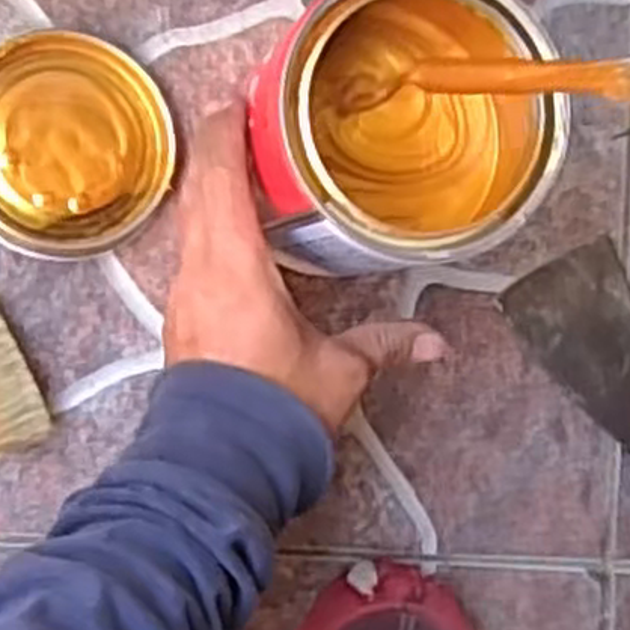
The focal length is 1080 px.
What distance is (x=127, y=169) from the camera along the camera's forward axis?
0.476 m

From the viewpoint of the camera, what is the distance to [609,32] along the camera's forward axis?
0.549 metres

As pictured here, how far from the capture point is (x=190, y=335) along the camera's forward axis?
0.393m

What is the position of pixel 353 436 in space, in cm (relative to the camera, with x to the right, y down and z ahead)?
(1.6, 5.6, 50.9)

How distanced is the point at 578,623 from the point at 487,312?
155 millimetres

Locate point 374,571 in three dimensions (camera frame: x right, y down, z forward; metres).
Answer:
(0.024, 0.112, 0.483)

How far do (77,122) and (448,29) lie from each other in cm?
16.3

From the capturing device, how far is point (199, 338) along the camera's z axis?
0.391 metres

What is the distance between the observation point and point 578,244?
1.776 feet

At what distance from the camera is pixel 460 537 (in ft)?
1.721

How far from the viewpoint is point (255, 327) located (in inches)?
15.24

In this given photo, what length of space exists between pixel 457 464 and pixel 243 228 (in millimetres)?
188

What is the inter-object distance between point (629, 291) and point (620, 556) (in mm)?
128

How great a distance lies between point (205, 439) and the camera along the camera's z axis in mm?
366

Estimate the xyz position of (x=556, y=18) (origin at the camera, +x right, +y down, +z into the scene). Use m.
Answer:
(0.116, -0.144, 0.541)

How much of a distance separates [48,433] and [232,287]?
0.136 m

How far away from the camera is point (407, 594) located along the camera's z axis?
0.476 metres
